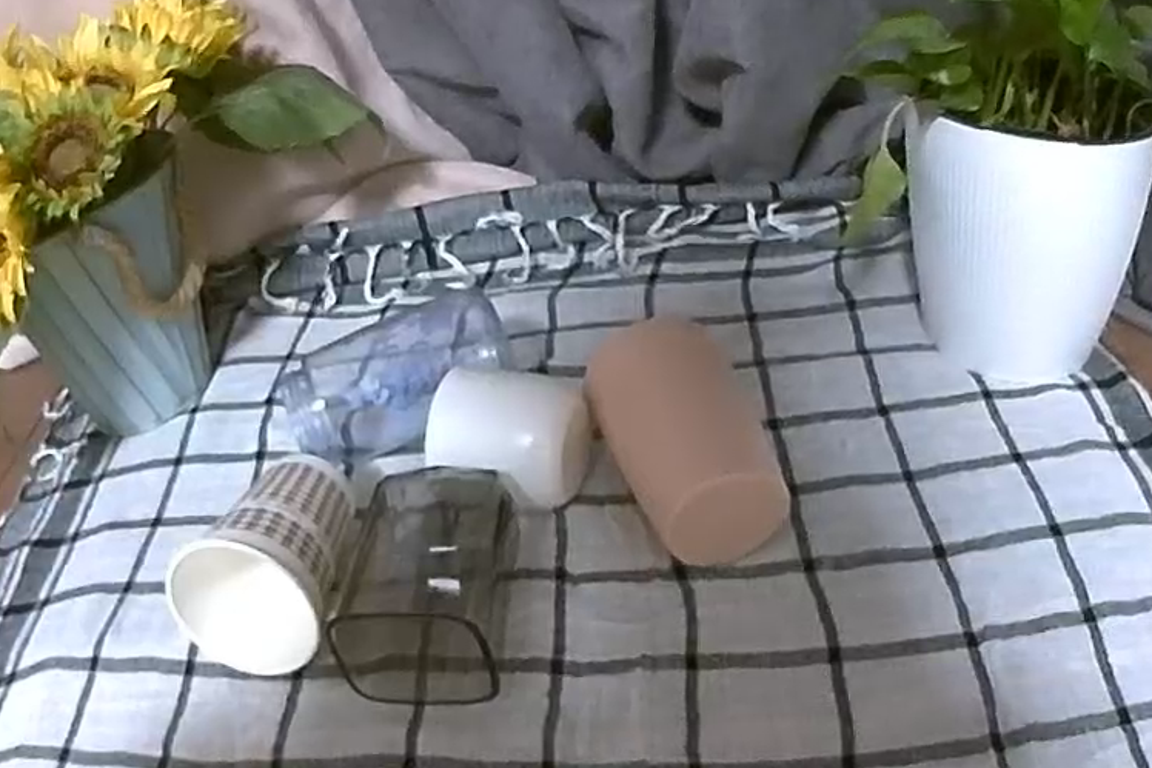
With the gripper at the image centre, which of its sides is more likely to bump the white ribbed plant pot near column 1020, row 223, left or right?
right
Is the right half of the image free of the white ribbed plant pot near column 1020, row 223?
no
